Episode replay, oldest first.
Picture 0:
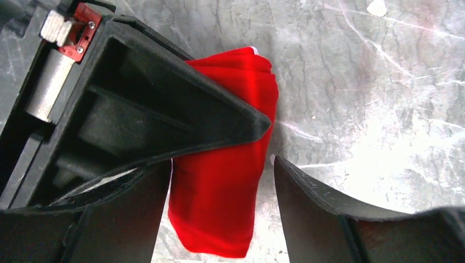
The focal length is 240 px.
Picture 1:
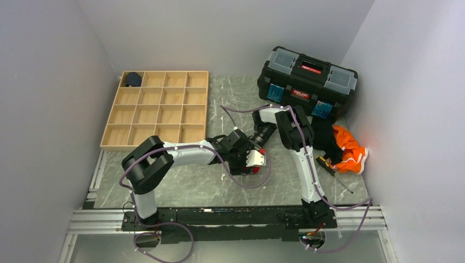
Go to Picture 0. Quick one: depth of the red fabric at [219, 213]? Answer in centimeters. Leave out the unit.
13.2
